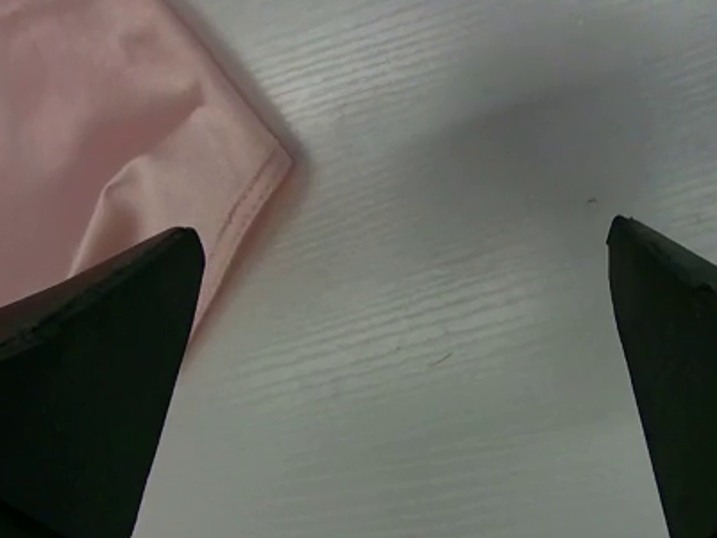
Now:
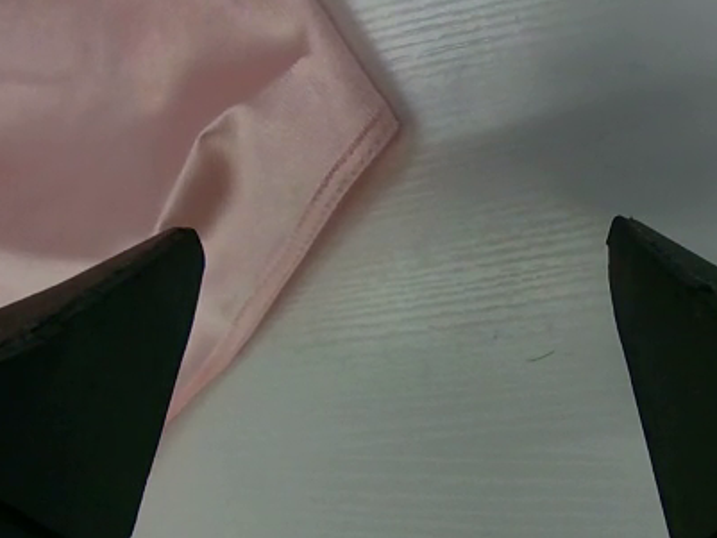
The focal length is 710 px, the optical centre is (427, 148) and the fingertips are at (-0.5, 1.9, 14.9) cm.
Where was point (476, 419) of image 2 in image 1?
[389, 428]
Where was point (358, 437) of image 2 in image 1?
[281, 462]
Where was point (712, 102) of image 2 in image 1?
[561, 117]
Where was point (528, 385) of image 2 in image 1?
[432, 388]
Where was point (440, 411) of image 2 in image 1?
[355, 425]
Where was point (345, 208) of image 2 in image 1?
[249, 243]
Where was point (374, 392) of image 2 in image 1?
[292, 416]
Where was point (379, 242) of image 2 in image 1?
[283, 272]
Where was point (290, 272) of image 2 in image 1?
[202, 310]
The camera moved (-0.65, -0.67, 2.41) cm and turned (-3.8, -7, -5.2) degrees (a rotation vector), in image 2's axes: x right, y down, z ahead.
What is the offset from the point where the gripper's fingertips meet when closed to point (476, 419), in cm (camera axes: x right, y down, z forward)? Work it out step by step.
Same point in image 1: (389, 428)
Lens distortion: small
Corrected for the turn = (389, 428) rotated by (3.8, 7, 5.2) degrees = (453, 374)
Shift in y = 374 - 419 = -45 px
Pixels from centre = 374 - 148 = 226 px
Depth = (focal length × move down - pixels from centre × move ahead) / shift = (710 × (-0.67) - 226 × 2.41) / (-45) = (-475.7 - 544.66) / (-45) = -1020.36 / (-45) = 22.7 cm
Right of the camera = (x - centre x) × depth / focal length = (476 - 427) × 22.7 / 710 = 1.6 cm
Down from the camera = (y - centre y) × depth / focal length = (419 - 148) × 22.7 / 710 = 8.7 cm
Offset = (right, down, depth) - fingertips = (1.6, 8.7, 22.7) - (-0.5, 1.9, 14.9) = (2.1, 6.8, 7.8) cm
Is that point where the fingertips would close? no
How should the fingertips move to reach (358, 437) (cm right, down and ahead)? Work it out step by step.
Same point in image 1: (281, 462)
Lens distortion: small
Corrected for the turn = (281, 462) rotated by (3.8, 7, 5.2) degrees = (348, 392)
Shift in y = 392 - 437 = -45 px
Pixels from centre = 392 - 148 = 244 px
Depth = (focal length × move down - pixels from centre × move ahead) / shift = (710 × (-0.67) - 244 × 2.41) / (-45) = (-475.7 - 588.04) / (-45) = -1063.74 / (-45) = 23.6 cm
Right of the camera = (x - centre x) × depth / focal length = (358 - 427) × 23.6 / 710 = -2.3 cm
Down from the camera = (y - centre y) × depth / focal length = (437 - 148) × 23.6 / 710 = 9.6 cm
Offset = (right, down, depth) - fingertips = (-2.3, 9.6, 23.6) - (-0.5, 1.9, 14.9) = (-1.8, 7.7, 8.7) cm
Is that point where the fingertips would close? no
